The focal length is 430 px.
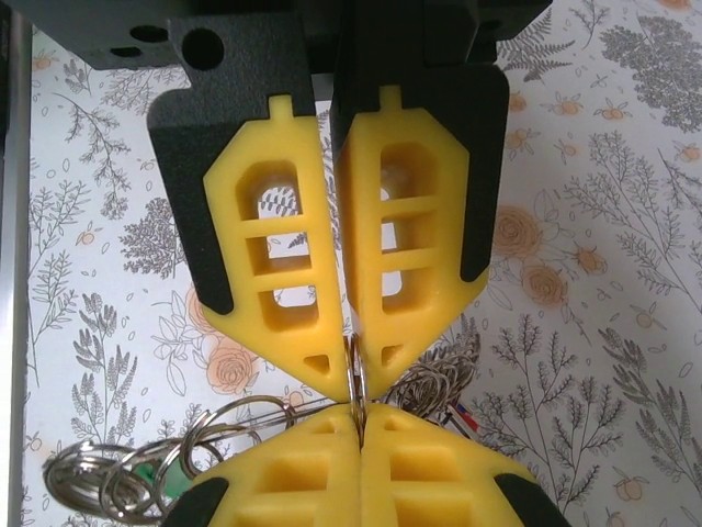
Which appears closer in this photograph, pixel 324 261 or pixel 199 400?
pixel 324 261

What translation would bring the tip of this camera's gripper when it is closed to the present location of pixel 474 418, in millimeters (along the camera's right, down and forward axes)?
(67, 52, 147)

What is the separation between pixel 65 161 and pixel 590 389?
37.6 cm

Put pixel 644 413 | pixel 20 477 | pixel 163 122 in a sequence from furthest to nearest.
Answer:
pixel 644 413 > pixel 20 477 > pixel 163 122

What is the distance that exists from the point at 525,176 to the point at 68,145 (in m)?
0.331

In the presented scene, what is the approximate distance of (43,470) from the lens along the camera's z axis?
0.730ft

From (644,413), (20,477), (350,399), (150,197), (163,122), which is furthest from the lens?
(150,197)

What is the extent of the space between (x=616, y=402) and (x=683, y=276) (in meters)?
0.103

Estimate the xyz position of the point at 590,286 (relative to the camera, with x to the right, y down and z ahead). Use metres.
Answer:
(0.153, 0.015, 0.276)

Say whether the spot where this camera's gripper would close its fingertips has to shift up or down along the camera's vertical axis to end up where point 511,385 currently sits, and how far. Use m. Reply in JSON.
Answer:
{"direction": "down", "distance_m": 0.036}

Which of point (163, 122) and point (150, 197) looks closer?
point (163, 122)

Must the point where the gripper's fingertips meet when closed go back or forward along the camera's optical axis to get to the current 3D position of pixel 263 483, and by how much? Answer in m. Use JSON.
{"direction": "back", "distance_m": 0.027}

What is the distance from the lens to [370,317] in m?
0.086

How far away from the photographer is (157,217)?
0.284 meters

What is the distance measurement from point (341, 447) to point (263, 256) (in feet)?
0.123

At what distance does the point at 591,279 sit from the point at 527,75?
0.180 m

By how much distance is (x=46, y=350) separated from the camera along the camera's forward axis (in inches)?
9.73

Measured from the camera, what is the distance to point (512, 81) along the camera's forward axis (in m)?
0.345

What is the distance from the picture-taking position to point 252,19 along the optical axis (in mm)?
65

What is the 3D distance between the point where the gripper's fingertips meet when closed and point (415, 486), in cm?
3.4

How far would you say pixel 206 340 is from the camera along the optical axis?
0.253 m

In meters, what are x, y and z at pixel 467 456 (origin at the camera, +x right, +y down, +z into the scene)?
(0.018, 0.031, 0.068)

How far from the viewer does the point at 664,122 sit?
1.094 feet

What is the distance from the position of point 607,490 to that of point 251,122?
26.4 cm

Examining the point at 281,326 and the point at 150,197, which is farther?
the point at 150,197

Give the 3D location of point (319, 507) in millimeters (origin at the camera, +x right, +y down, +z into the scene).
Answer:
(-5, 33, 57)

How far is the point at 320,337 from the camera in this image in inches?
3.37
